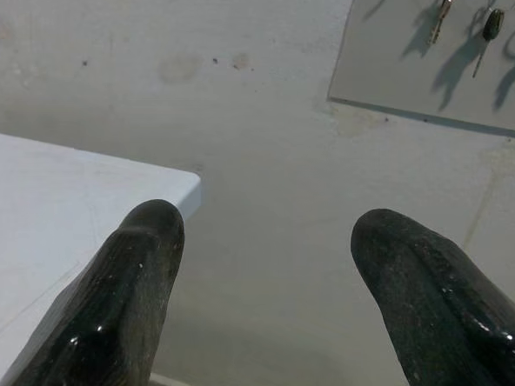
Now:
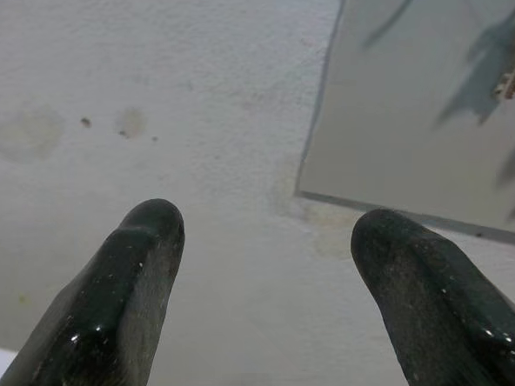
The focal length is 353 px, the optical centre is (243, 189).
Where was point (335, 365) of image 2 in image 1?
[346, 209]
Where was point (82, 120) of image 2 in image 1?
[213, 59]
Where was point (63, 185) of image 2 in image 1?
[197, 98]
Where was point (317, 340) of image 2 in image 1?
[336, 192]
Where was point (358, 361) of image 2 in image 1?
[360, 206]
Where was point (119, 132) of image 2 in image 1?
[233, 66]
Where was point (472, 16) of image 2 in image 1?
[416, 3]
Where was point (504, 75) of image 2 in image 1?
[431, 32]
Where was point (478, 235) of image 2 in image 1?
[425, 120]
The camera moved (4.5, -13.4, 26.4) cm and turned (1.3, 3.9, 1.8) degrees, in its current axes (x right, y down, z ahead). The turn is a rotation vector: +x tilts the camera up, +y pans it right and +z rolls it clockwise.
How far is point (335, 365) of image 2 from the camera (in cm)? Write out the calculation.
Same point in image 1: (346, 209)
Lens distortion: small
Without the rotation = (346, 209) rotated by (-1.3, -3.9, -1.8) degrees = (321, 214)
Parallax in y = 214 − 365 = -151 px
Pixels from centre = 214 − 189 = 25 px
Depth = (focal length × move down − pixels from centre × move ahead) ÷ parallax = (353 × (-13.4) − 25 × 26.4) ÷ (-151) = (-4730.2 − 660) ÷ (-151) = -5390.2 ÷ (-151) = 35.7 cm
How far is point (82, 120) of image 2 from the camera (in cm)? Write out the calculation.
Same point in image 1: (213, 59)
Lens distortion: small
Without the rotation = (213, 59) rotated by (-1.3, -3.9, -1.8) degrees = (185, 68)
Parallax in x = 185 − 82 = 103 px
Pixels from centre = 185 − 243 = -58 px
Depth = (focal length × move right − pixels from centre × move ahead) ÷ parallax = (353 × 4.5 − (-58) × 26.4) ÷ 103 = (1588.5 − (-1531.2)) ÷ 103 = 3119.7 ÷ 103 = 30.3 cm
